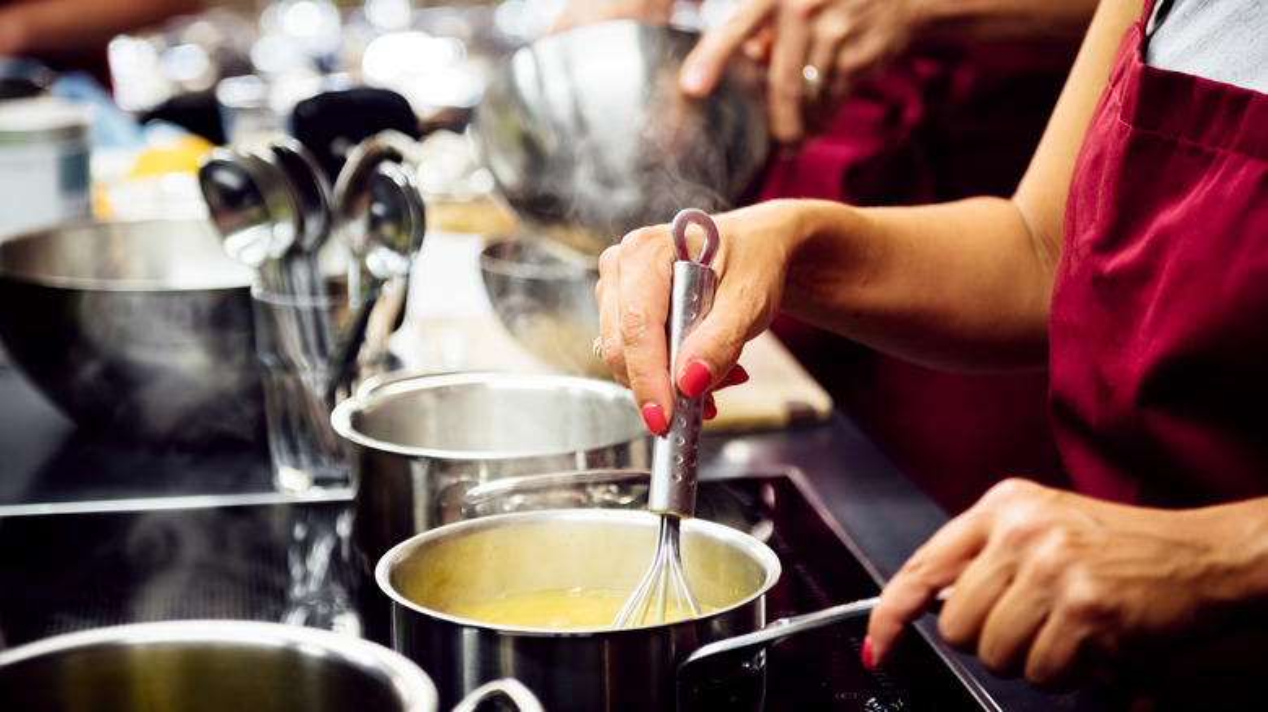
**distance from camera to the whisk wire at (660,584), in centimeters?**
The depth is 97.6 cm.

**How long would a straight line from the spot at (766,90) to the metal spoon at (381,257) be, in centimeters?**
I'd say 35.1 cm.

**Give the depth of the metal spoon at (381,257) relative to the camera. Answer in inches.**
It's 49.2 in away.

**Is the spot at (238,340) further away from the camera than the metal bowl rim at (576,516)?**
yep

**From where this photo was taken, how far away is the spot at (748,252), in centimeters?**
It's about 104.6 cm away.

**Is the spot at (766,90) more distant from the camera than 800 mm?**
yep

